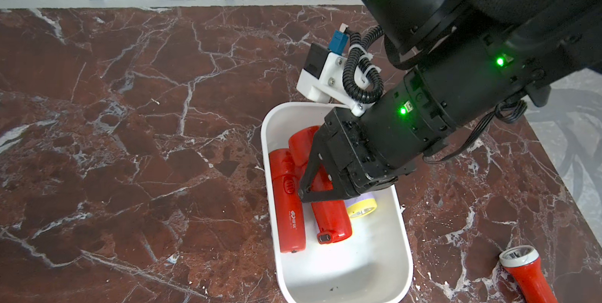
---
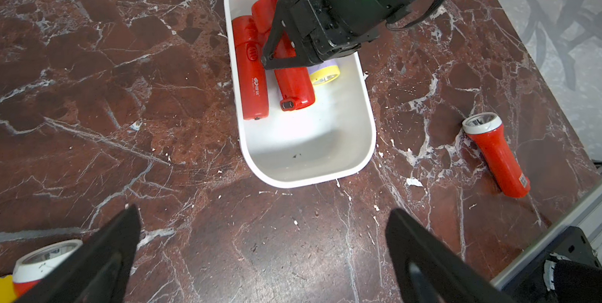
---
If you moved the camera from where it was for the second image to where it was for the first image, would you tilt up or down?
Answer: up
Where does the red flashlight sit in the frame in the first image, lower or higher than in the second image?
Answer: lower
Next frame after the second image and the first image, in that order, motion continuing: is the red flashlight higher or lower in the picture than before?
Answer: lower
